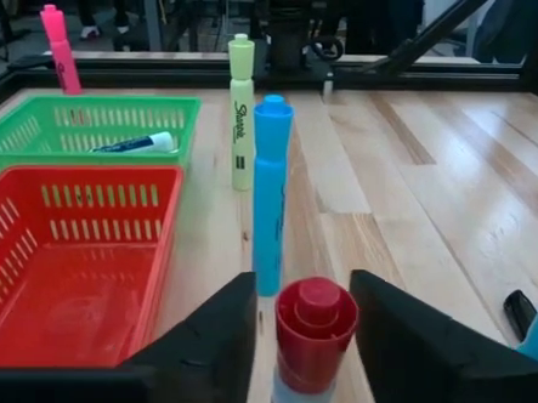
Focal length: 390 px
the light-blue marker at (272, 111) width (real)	16 mm.
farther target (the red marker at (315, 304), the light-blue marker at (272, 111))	The light-blue marker.
